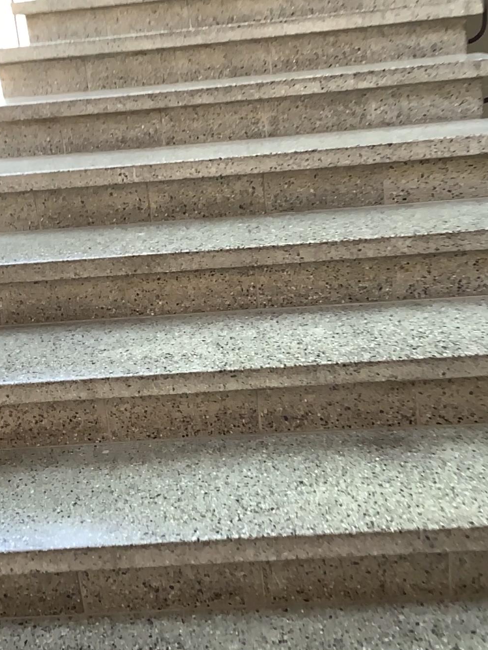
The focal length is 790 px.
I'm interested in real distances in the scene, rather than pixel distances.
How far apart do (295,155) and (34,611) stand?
1.21m

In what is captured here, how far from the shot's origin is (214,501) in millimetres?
1365

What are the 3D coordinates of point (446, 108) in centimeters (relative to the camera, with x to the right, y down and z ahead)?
(58, -62, 221)

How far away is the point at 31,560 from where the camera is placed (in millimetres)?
1320

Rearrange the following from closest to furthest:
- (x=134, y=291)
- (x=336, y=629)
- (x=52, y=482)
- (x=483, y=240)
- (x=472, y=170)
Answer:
1. (x=336, y=629)
2. (x=52, y=482)
3. (x=483, y=240)
4. (x=134, y=291)
5. (x=472, y=170)

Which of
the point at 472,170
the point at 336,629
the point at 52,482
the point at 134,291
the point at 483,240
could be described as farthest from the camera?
the point at 472,170

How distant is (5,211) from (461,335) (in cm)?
126

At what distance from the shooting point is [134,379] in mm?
1560

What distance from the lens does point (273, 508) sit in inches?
52.3

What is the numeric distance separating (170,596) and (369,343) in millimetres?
586

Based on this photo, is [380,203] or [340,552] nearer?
[340,552]

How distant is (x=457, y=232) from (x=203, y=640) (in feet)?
3.19

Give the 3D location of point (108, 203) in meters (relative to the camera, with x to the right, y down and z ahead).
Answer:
(-0.36, -0.32, 2.05)

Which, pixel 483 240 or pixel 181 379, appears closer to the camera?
pixel 181 379

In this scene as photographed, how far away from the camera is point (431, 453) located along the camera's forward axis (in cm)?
144

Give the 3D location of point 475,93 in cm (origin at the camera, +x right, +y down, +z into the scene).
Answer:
(67, -67, 223)

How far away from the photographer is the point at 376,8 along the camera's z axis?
98.2 inches

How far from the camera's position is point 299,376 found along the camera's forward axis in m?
1.52

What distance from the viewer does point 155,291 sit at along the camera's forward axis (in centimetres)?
181

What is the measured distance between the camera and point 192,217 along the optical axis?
6.64 feet

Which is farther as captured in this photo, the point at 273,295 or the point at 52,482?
the point at 273,295

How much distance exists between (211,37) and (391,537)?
175 centimetres

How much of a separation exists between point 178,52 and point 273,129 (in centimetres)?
54
